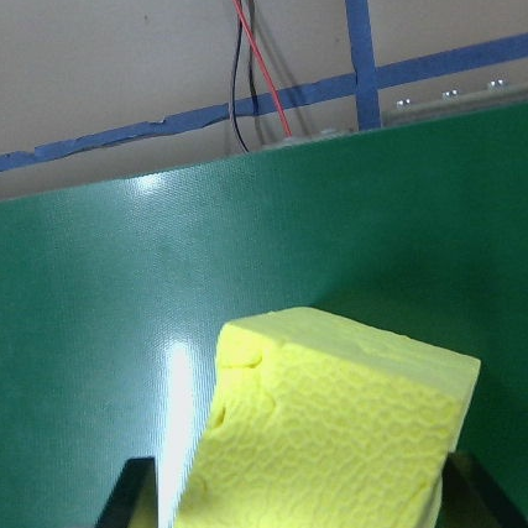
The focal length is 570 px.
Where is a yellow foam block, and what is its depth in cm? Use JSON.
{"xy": [335, 418], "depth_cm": 13.9}
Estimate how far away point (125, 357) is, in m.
0.232
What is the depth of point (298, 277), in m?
0.204
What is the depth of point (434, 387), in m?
0.134
